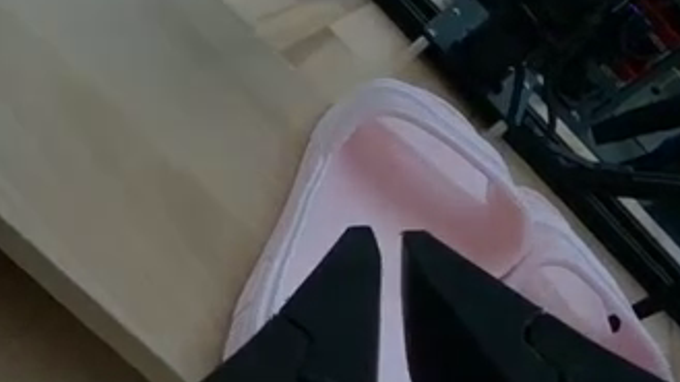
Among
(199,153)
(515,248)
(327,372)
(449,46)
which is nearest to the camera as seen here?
(327,372)

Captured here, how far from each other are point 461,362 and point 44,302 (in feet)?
0.70

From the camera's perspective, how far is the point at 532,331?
7.2cm

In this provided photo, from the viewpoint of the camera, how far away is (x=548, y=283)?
328 millimetres

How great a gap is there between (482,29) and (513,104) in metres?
0.08

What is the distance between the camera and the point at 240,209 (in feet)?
0.88

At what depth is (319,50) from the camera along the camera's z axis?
51.5cm

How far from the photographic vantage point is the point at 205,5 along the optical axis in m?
0.34

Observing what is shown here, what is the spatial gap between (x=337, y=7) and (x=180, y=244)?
399mm

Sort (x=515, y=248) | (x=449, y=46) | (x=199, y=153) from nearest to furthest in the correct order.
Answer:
(x=199, y=153) < (x=515, y=248) < (x=449, y=46)

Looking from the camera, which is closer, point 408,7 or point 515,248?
point 515,248

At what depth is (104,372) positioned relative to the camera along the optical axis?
0.25 metres

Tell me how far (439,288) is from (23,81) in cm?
20.0

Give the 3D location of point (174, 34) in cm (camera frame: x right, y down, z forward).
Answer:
(-7.8, -7.4, 30.9)

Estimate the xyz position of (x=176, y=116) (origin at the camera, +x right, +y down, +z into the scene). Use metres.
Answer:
(-0.068, -0.031, 0.276)

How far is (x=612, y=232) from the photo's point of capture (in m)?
0.65

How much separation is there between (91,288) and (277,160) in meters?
0.12

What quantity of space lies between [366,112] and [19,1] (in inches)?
6.28

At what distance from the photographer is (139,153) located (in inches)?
9.84

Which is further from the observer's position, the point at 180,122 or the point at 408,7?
the point at 408,7

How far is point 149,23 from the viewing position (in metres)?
0.30

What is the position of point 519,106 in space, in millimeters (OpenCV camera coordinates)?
(169, -80, 632)

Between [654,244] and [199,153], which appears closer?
[199,153]
